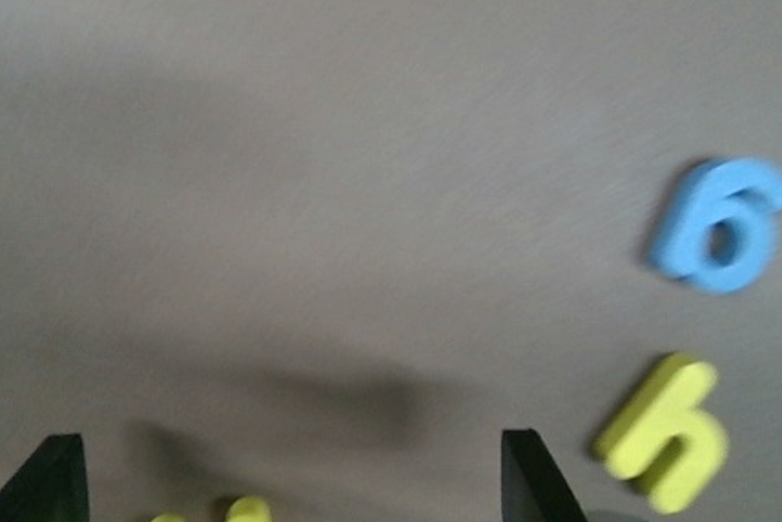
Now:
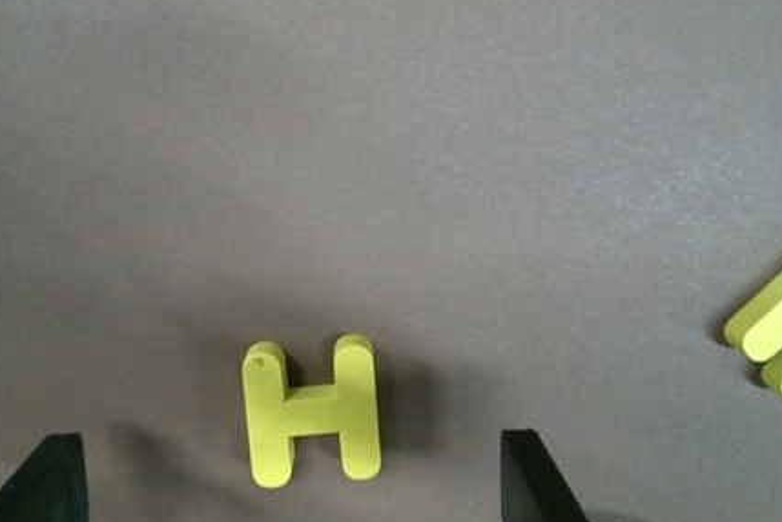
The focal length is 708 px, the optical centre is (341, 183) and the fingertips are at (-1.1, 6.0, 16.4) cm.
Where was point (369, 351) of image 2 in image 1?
[263, 517]
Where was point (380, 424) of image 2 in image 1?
out of view
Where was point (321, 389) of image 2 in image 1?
out of view
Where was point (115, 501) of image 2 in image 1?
out of view
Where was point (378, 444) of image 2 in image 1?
out of view
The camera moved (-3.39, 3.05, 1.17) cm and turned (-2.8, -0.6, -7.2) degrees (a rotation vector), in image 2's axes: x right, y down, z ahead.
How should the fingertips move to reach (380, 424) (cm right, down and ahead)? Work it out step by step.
Same point in image 1: out of view, so can't triangulate
Depth ≈ 16.9 cm
Right of the camera = (x − centre x) × depth ÷ focal length = (380 − 341) × 16.9 ÷ 708 = 0.9 cm
Down from the camera = (y − centre y) × depth ÷ focal length = (424 − 183) × 16.9 ÷ 708 = 5.8 cm
Offset = (right, down, depth) − fingertips = (0.9, 5.8, 16.9) − (-1.1, 6.0, 16.4) = (2.0, -0.2, 0.5) cm
Would closing now pinch that exact spot? maybe
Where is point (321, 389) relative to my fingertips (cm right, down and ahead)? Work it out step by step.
Same point in image 1: out of view, so can't triangulate
Depth ≈ 16.3 cm
Right of the camera = (x − centre x) × depth ÷ focal length = (321 − 341) × 16.3 ÷ 708 = -0.5 cm
Down from the camera = (y − centre y) × depth ÷ focal length = (389 − 183) × 16.3 ÷ 708 = 4.7 cm
Offset = (right, down, depth) − fingertips = (-0.5, 4.7, 16.3) − (-1.1, 6.0, 16.4) = (0.6, -1.3, -0.1) cm
Would closing now pinch that exact spot? maybe
